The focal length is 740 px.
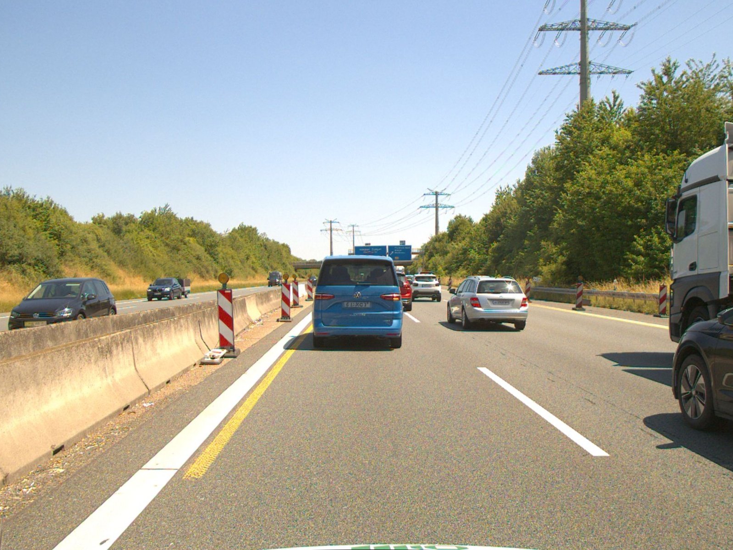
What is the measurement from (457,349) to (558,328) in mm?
7046

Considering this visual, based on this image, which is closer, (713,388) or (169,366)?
(713,388)

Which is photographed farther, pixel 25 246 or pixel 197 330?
pixel 25 246

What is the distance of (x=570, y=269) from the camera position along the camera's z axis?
56934 millimetres

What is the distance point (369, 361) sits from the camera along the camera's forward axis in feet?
43.0

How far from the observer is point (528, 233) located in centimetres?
7152

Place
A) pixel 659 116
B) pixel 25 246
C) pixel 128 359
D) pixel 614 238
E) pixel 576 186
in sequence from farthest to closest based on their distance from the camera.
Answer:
pixel 25 246, pixel 576 186, pixel 659 116, pixel 614 238, pixel 128 359

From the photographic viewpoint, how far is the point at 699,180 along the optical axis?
13.6 meters

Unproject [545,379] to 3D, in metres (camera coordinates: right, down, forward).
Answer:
(2.61, 1.45, 10.74)

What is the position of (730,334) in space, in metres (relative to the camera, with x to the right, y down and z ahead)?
(3.40, 0.53, 6.89)

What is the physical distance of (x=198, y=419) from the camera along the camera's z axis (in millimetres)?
7811

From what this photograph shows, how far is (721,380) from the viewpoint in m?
7.11

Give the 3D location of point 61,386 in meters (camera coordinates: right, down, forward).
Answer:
(-2.75, 0.96, 6.67)

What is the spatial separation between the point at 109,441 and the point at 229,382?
3791 millimetres

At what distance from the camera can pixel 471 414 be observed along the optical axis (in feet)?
26.8

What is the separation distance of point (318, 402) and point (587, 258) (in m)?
42.6

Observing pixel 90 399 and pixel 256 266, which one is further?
pixel 256 266

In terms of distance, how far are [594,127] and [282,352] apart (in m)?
56.8

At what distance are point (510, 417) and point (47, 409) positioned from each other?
4.60 meters

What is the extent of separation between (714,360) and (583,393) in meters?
2.55

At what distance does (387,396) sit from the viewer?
30.5 ft

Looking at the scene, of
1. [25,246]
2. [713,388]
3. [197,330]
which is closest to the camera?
[713,388]

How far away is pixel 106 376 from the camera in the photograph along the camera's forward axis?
8044 mm
